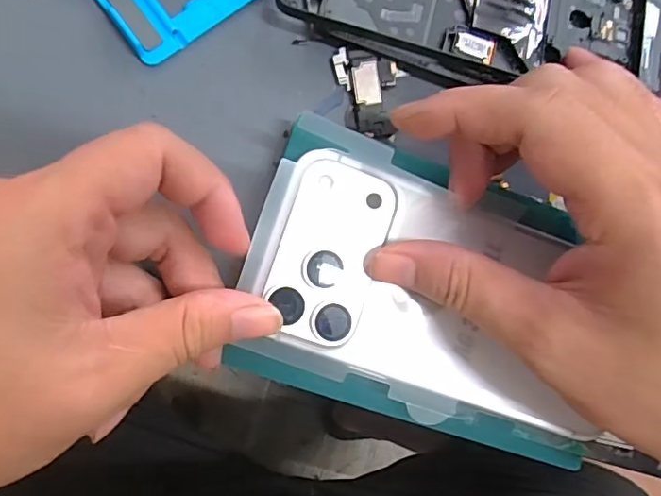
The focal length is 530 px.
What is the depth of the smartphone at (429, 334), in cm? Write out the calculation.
Edge pixels: (257, 276), (599, 433)
True size across the view ≈ 15.2 cm
Apparent size = √((599 - 257)² + (433 - 276)²) = 376 px
Depth = focal length · true size / apparent size = 530 · 15.2 / 376 = 21.4 cm
